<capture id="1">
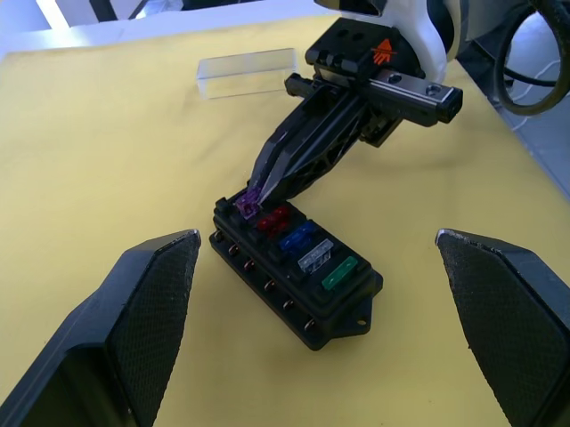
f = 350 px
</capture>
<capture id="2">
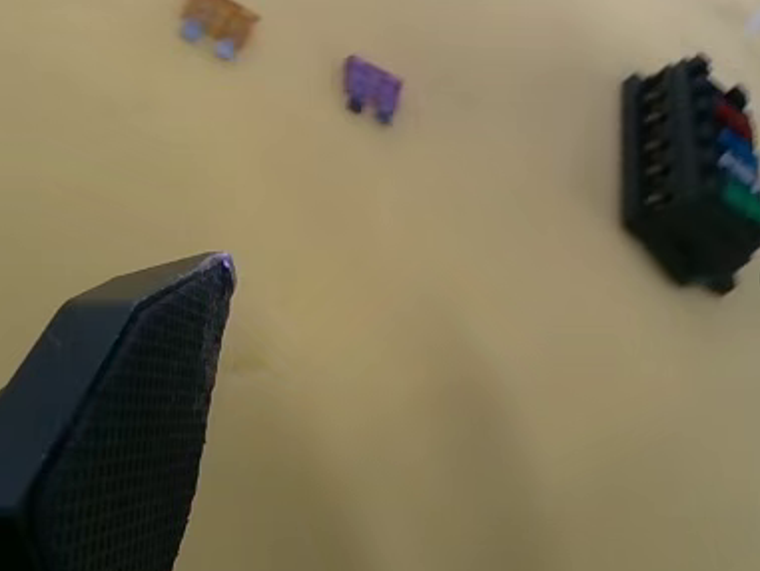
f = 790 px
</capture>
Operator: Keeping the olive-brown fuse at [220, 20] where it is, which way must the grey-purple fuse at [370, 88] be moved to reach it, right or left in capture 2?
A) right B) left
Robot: B
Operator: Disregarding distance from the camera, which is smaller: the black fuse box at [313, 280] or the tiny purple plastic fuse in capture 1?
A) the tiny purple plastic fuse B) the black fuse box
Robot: A
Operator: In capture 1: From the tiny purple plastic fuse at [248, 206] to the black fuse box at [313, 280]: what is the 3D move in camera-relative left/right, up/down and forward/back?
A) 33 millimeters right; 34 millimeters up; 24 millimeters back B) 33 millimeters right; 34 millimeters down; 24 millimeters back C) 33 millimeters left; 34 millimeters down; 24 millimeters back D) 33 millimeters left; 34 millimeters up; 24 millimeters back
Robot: B
